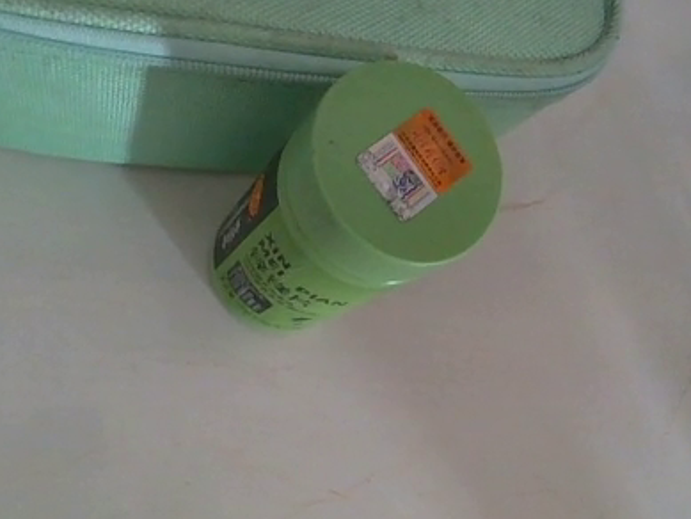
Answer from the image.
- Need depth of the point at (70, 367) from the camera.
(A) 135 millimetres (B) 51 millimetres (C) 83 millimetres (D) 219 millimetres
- (D) 219 millimetres
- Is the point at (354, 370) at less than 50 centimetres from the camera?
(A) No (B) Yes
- (B) Yes
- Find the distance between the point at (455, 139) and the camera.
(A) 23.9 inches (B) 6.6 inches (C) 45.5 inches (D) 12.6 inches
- (B) 6.6 inches
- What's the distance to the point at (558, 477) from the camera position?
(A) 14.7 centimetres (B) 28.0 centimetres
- (B) 28.0 centimetres
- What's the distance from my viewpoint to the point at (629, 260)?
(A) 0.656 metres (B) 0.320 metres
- (B) 0.320 metres
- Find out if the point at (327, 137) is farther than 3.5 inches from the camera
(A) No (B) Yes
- (B) Yes
